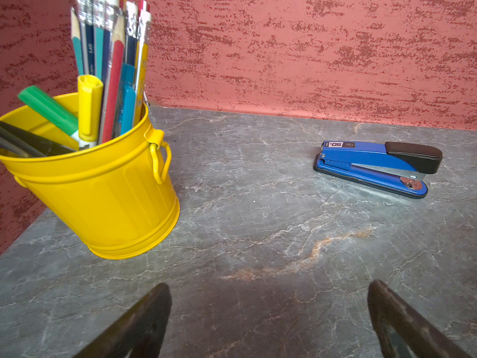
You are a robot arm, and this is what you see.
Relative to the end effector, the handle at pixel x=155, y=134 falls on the left.
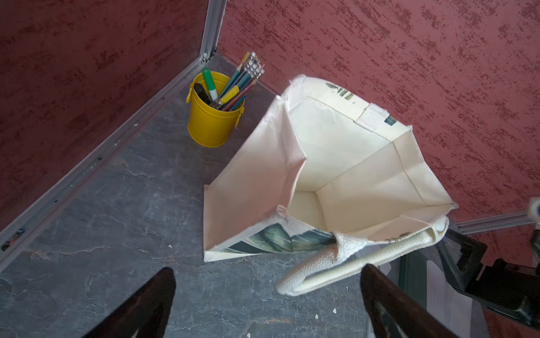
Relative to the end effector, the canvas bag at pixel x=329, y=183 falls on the right.
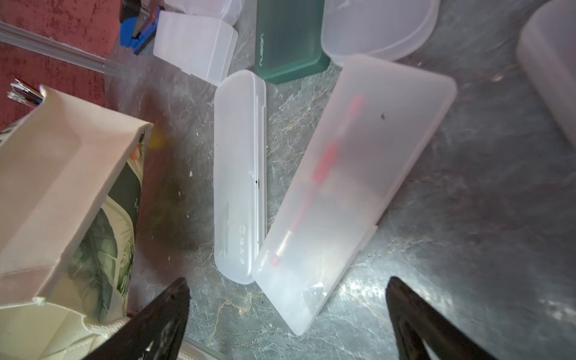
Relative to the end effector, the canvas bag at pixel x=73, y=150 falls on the left.
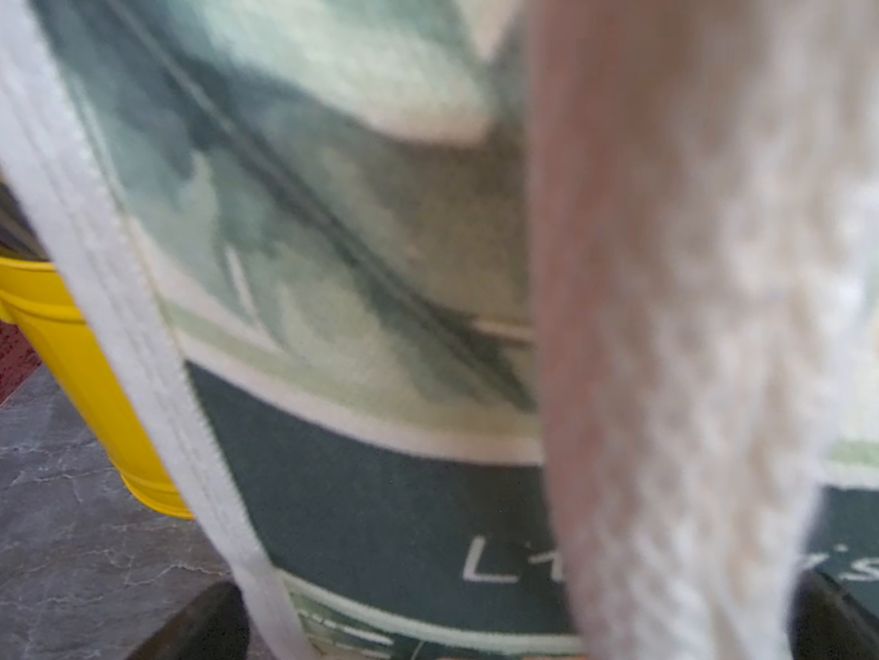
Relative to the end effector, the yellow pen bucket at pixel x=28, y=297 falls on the left.
